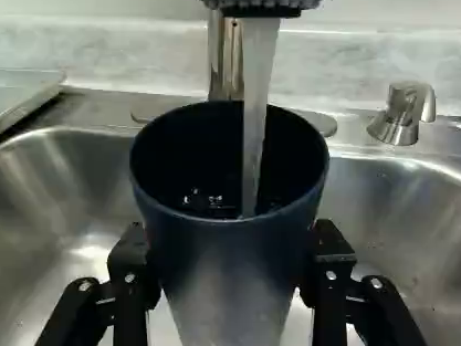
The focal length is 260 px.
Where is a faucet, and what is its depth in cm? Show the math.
Pixel: (393, 126)
Edges: (390, 142), (422, 83)
Span in pixels = sqrt((422 - 390)**2 + (142 - 83)**2) = 67 px
True span ~ 7.0 cm
Depth = focal length * true span / span in pixels = 260 * 7.0 / 67 = 27.2 cm
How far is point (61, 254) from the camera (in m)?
0.391
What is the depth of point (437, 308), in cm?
29.8
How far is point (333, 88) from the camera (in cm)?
36.9
